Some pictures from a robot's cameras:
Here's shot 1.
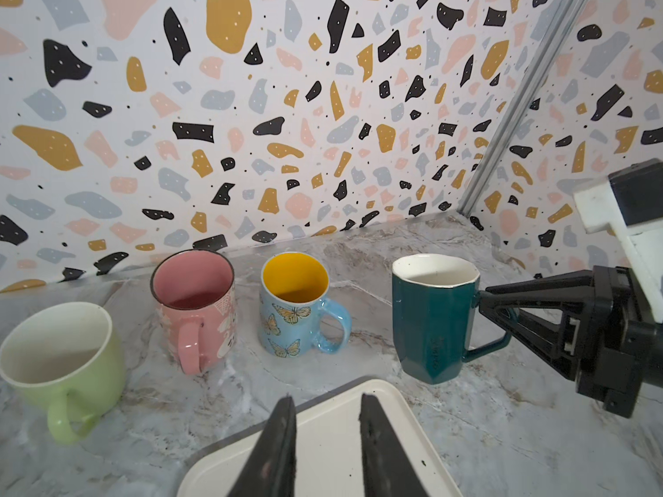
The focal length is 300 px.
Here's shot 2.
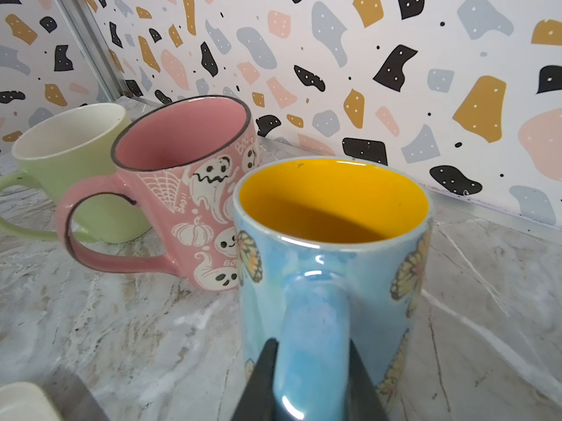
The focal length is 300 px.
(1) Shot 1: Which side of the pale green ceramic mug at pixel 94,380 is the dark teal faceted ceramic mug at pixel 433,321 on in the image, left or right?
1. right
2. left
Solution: 1
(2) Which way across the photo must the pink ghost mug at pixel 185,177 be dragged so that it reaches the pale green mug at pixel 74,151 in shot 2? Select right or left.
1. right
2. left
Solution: 2
